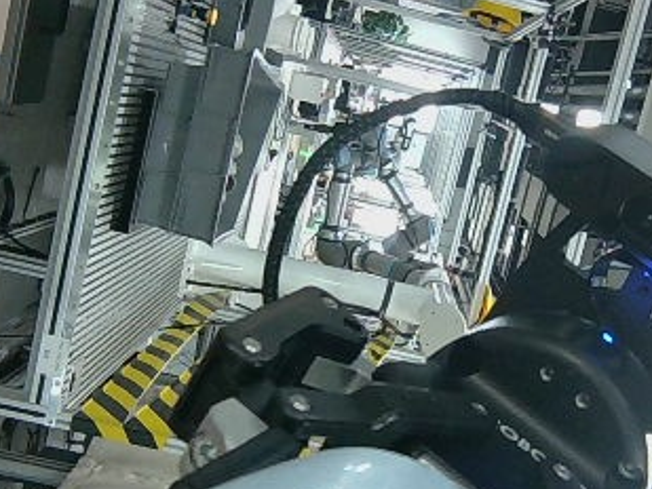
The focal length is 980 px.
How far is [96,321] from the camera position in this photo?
216.1 cm

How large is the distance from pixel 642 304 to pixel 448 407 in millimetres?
67

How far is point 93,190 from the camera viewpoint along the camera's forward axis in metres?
1.901

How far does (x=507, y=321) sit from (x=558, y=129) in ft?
0.184

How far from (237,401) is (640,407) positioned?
11.2 centimetres

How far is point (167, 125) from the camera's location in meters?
2.093

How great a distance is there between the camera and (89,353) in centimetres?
216.3

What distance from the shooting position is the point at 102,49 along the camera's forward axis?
6.066 feet

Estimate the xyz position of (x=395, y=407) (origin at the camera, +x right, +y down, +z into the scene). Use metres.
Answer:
(0.017, 0.039, 0.232)

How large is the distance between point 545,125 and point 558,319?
0.057 metres

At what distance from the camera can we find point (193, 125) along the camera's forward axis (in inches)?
82.39

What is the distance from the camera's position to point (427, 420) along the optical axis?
232 millimetres

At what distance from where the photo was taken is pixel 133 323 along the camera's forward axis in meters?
2.555

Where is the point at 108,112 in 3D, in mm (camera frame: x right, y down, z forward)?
(-400, -244, 1881)

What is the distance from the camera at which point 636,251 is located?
260mm

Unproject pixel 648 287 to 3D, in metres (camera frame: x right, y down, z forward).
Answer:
(0.090, 0.012, 0.266)

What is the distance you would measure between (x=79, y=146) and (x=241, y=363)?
5.624 ft
